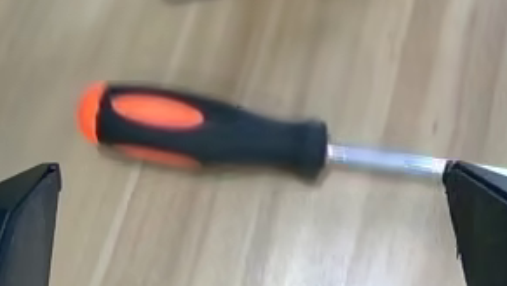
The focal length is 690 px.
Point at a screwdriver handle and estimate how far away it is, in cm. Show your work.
Pixel: (154, 124)
Edge pixels: (197, 166), (209, 98)
Apparent size = sqrt((209 - 197)**2 + (166 - 98)**2) = 69 px
Real size ~ 2.4 cm
Distance = focal length * real size / apparent size = 690 * 2.4 / 69 = 24.0 cm
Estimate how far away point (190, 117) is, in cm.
23.2
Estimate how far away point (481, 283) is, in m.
0.116
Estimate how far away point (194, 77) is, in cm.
26.3
